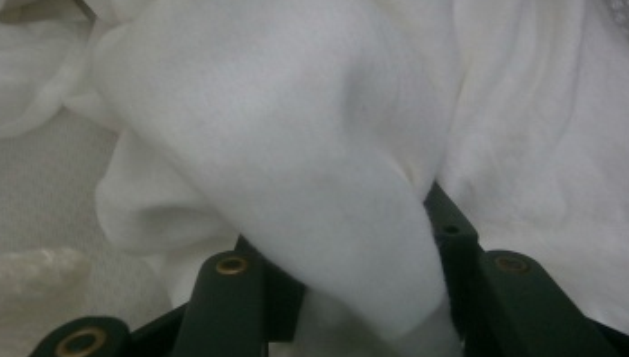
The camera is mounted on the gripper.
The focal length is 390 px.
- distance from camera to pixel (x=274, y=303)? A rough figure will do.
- 8cm.
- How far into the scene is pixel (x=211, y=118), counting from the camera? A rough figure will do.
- 7cm.
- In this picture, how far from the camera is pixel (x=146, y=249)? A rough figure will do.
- 10cm.
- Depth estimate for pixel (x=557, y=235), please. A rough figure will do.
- 13cm.
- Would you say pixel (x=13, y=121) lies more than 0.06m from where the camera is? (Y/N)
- Y.
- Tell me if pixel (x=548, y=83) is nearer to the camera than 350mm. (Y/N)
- Y.
